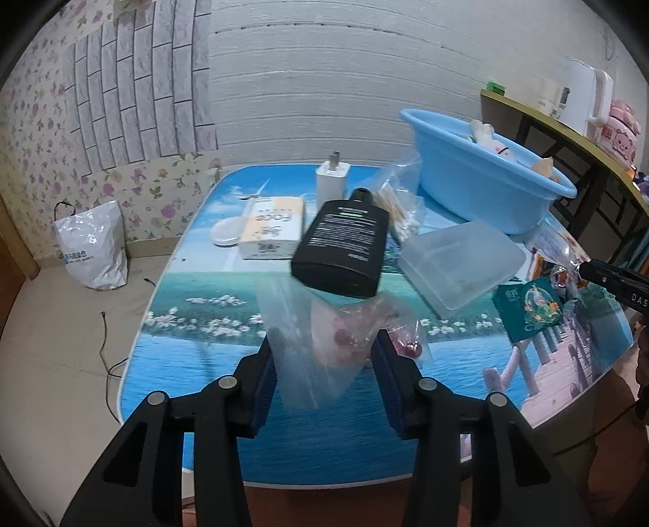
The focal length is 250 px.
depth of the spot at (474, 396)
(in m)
0.115 m
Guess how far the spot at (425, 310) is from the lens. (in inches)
6.3 in
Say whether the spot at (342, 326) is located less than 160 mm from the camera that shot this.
yes
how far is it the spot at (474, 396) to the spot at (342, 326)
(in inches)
3.7 in
